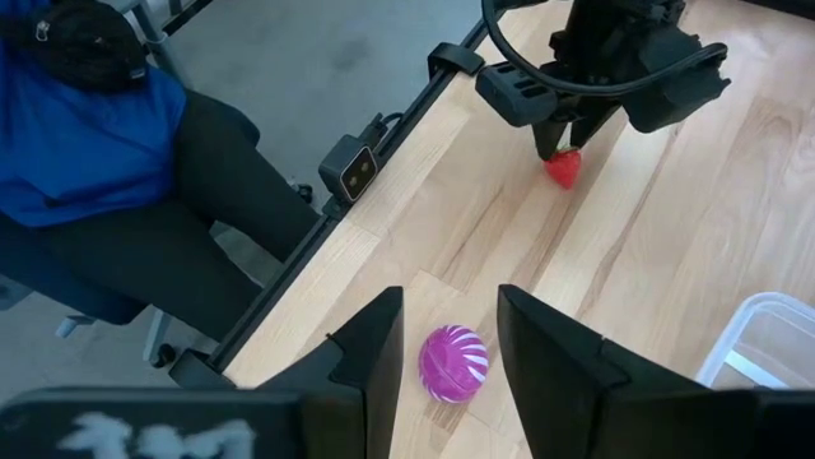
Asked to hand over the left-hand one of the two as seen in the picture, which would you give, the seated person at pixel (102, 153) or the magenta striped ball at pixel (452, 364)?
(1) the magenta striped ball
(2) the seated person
2
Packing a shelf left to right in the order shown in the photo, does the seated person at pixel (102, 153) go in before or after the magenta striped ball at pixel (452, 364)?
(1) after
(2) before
2
